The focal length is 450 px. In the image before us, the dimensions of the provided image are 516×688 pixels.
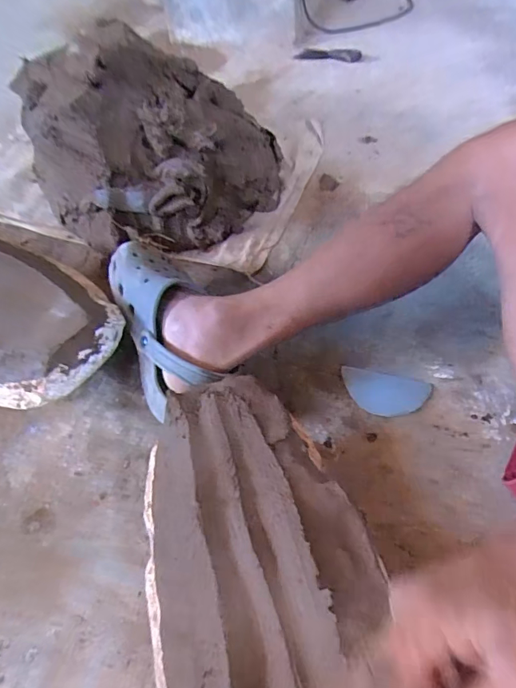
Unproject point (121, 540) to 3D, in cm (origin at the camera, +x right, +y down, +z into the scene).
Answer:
(-14.6, 21.2, 47.6)

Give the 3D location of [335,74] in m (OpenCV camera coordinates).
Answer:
(0.190, -0.655, 1.133)

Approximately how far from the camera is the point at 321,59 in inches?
47.21

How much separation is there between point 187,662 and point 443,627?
0.22 m

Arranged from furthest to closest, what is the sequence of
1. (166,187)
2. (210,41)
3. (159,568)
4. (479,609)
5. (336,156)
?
1. (210,41)
2. (336,156)
3. (166,187)
4. (159,568)
5. (479,609)

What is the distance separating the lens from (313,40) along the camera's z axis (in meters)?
1.26

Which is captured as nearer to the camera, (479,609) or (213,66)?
(479,609)

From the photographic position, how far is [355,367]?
1.913 ft

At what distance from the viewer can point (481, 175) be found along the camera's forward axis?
1.647 feet

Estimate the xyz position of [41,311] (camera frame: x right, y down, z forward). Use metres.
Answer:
(-0.265, -0.038, 0.563)

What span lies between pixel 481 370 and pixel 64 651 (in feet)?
1.81

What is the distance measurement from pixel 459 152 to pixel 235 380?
361mm

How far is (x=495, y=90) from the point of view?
3.282 ft

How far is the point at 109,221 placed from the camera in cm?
73.1

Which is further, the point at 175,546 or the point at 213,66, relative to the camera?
the point at 213,66

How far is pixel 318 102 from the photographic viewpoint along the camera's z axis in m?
1.05

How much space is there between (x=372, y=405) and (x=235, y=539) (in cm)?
24.3

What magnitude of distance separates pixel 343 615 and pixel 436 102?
40.68 inches

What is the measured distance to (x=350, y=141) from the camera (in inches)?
35.97

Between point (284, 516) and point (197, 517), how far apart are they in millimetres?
79

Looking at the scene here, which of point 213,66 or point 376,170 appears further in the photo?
point 213,66

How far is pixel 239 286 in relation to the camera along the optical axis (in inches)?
28.04

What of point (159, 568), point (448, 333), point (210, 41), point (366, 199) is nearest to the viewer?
point (159, 568)
